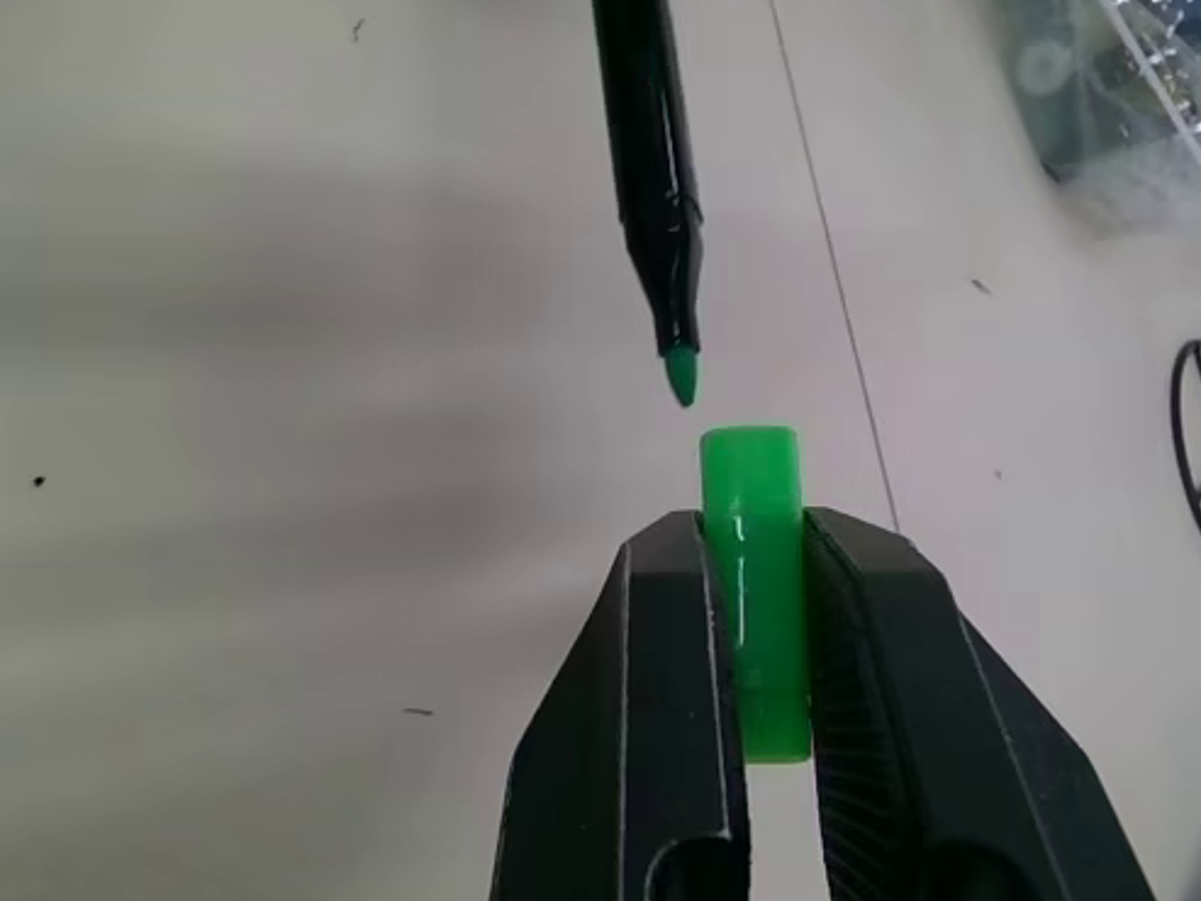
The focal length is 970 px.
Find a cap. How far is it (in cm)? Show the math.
Location: (756, 529)
Edge pixels: (748, 426), (763, 764)
Size in the image = √((763 − 748)² + (764 − 426)²) = 338 px
Physical size ≈ 3.2 cm
Distance = focal length × physical size / size in the image = 970 × 3.2 / 338 = 9.2 cm
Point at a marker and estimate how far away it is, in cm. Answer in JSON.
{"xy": [641, 110], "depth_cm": 13.3}
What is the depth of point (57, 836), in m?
0.14
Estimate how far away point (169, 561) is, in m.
0.16
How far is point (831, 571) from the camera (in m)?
0.08
